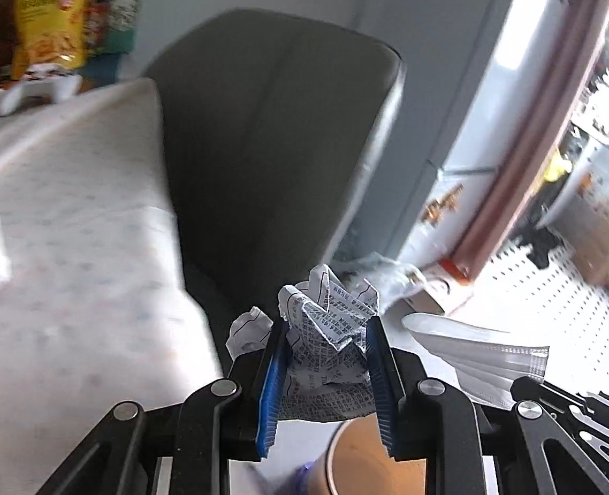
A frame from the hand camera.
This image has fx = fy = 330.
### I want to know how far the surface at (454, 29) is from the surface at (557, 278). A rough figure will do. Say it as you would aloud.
One hundred seventy-seven centimetres

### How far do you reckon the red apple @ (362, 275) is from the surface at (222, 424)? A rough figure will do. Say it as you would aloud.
Can't see any red apple

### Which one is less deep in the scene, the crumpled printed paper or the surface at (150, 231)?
The crumpled printed paper

